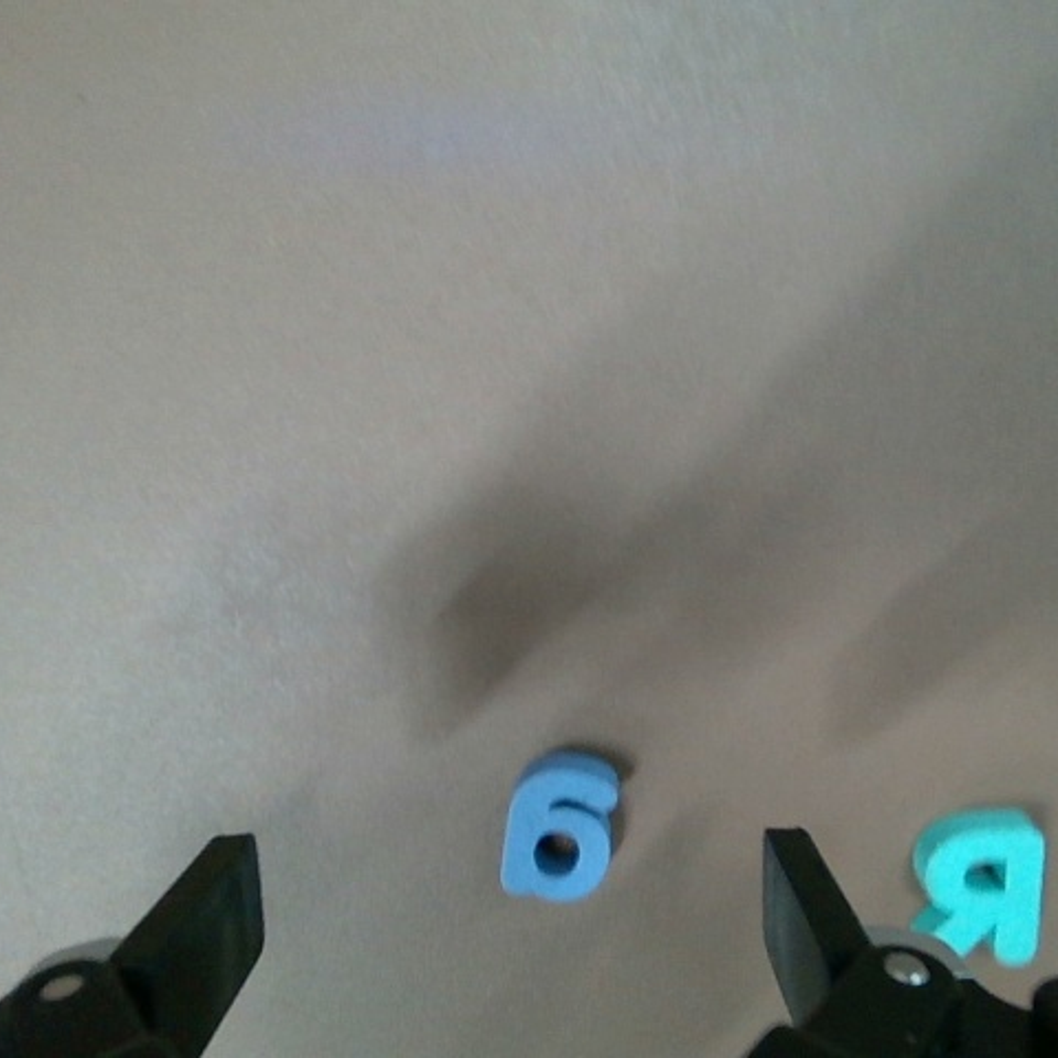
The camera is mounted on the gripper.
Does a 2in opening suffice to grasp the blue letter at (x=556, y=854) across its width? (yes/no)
yes
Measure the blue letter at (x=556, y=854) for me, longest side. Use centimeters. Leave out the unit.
3.4
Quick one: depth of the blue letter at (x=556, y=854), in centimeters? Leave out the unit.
19.4
